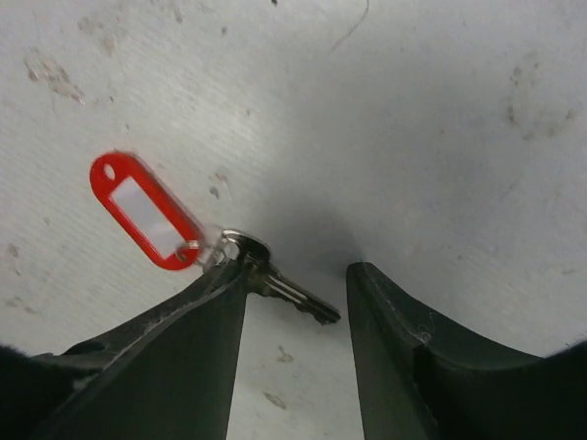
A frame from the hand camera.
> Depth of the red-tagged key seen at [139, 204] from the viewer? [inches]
6 inches
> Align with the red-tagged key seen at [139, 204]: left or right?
Left
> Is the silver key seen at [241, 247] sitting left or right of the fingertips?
Left
